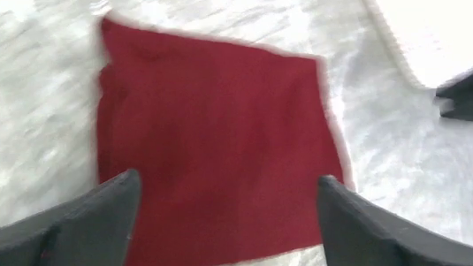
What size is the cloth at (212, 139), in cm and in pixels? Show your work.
True span ≈ 21.4 cm
Edge pixels: (194, 38), (236, 262)
Span in the image = √((236 - 194)² + (262 - 38)²) = 228 px
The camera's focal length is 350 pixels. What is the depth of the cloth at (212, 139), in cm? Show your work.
Distance from the camera = focal length × true span / span in the image = 350 × 21.4 / 228 = 32.9 cm
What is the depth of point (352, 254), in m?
0.103
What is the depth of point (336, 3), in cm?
48.9
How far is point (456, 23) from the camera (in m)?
0.515
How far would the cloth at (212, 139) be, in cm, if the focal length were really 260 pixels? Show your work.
Distance from the camera = focal length × true span / span in the image = 260 × 21.4 / 228 = 24.4 cm
